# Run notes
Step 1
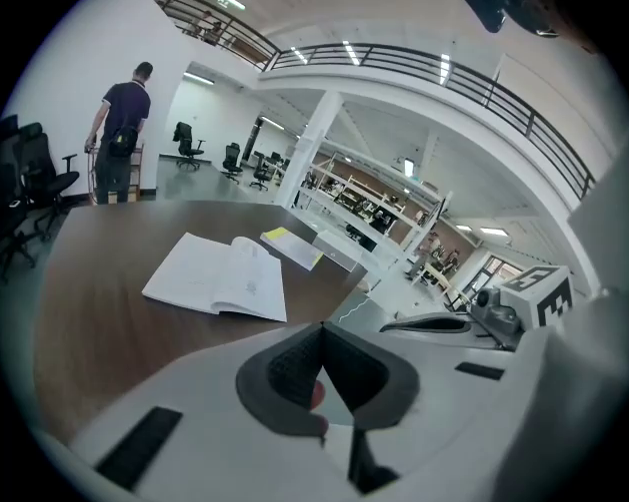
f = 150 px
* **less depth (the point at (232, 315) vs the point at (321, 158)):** the point at (232, 315)
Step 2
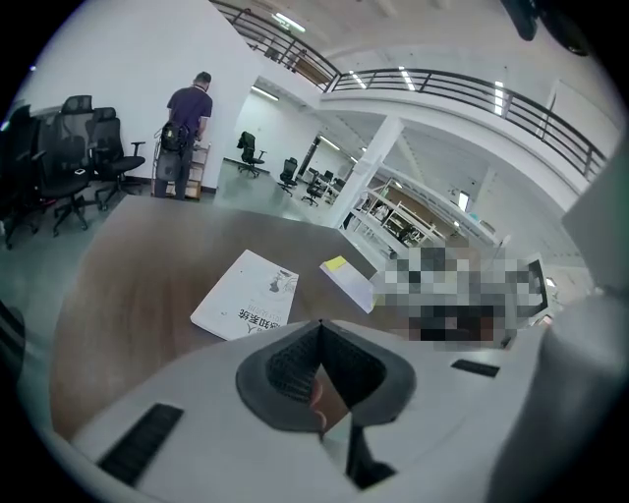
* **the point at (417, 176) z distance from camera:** 3.89 meters
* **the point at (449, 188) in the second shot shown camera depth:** 3.11 meters
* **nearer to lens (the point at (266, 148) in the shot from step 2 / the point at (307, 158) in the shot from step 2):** the point at (266, 148) in the shot from step 2
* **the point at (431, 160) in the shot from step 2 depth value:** 2.67 meters
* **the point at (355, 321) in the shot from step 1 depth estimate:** 1.57 meters
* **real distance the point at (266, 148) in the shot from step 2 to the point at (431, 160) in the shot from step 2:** 4.60 meters
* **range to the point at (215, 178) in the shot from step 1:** 3.32 meters
